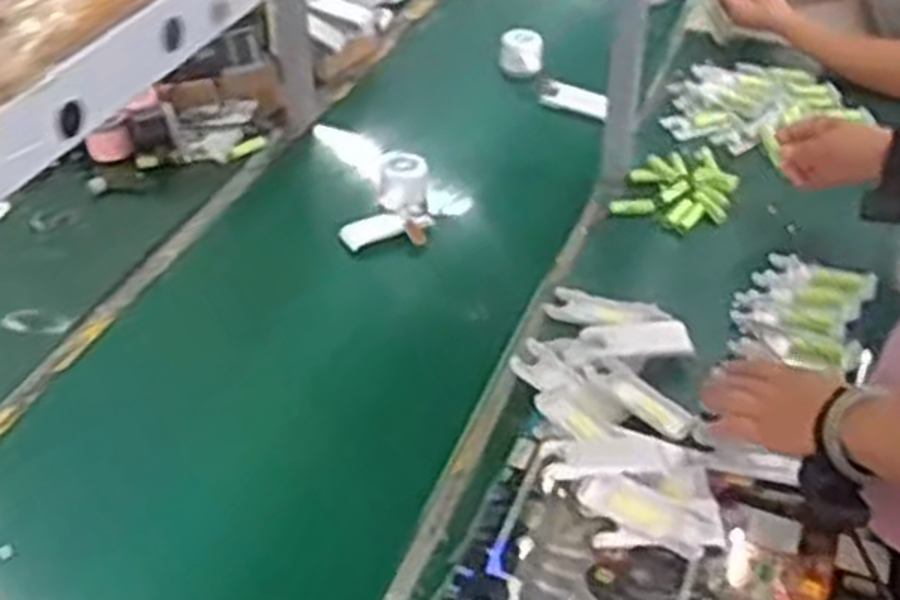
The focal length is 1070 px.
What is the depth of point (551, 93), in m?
1.464
